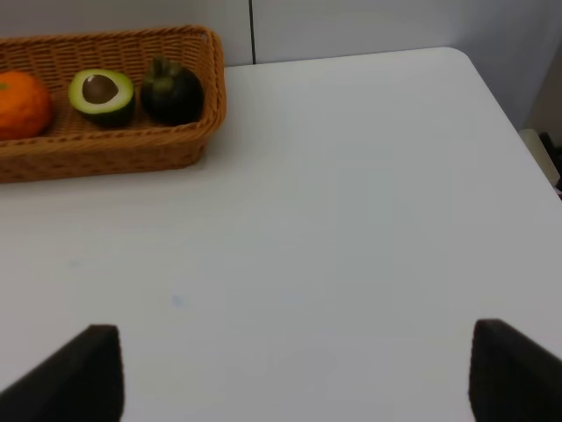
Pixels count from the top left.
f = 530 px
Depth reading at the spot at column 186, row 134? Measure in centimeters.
49.2 cm
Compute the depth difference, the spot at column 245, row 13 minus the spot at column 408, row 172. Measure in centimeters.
9.6 cm
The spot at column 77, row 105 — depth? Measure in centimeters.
53.5 cm
